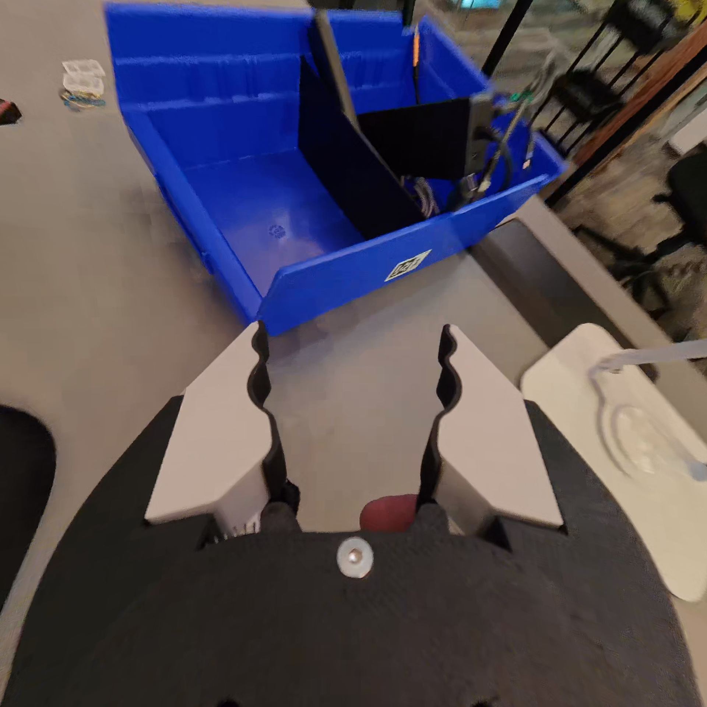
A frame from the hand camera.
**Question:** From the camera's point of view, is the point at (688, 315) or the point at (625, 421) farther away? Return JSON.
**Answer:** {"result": "point at (688, 315)"}

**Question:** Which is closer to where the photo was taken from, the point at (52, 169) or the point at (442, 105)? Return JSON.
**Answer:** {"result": "point at (442, 105)"}

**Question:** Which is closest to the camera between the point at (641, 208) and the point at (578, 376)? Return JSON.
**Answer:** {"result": "point at (578, 376)"}

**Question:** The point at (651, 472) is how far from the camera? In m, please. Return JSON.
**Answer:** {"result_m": 0.277}

